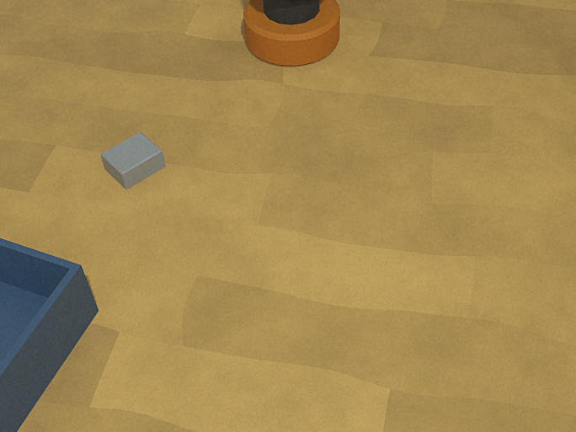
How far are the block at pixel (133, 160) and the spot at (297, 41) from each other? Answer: 19.0 cm.
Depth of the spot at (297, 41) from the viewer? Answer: 68.2 cm.
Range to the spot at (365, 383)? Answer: 48.8 cm.
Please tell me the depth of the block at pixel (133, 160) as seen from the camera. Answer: 60.3 cm.
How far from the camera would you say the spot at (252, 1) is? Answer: 71.8 cm.
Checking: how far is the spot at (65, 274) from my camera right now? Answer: 49.9 cm.
